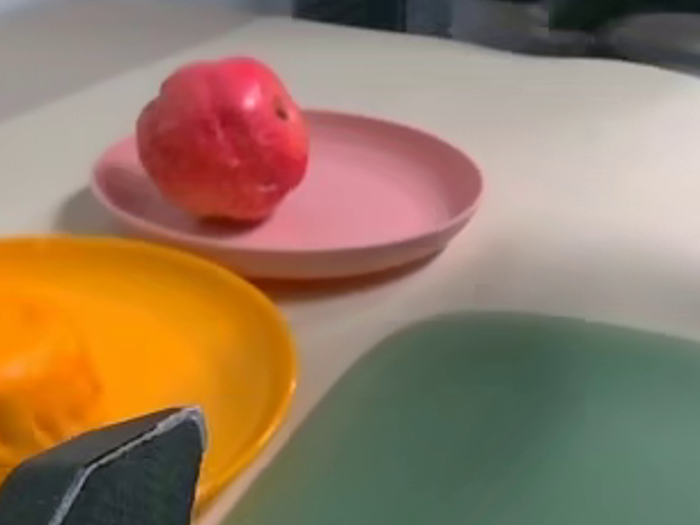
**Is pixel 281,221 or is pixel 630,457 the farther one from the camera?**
pixel 281,221

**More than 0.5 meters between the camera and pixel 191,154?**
no

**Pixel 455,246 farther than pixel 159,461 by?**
0.365 meters

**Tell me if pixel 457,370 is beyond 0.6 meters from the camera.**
no

